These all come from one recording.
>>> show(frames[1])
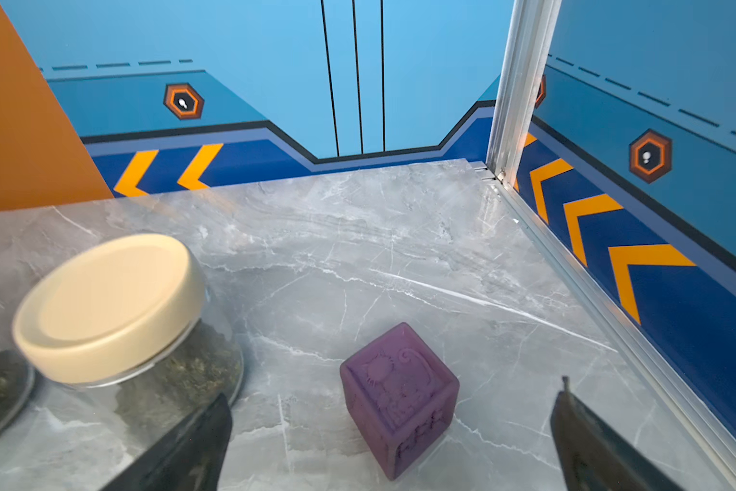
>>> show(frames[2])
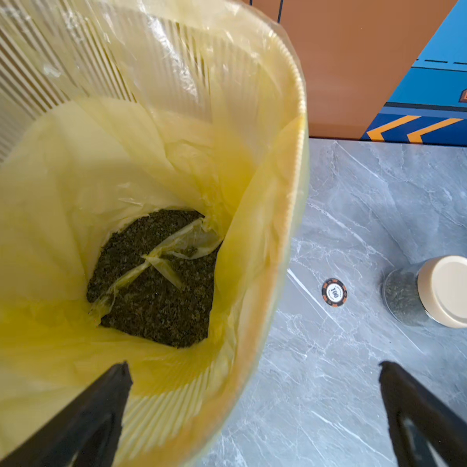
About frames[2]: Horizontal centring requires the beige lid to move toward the left.
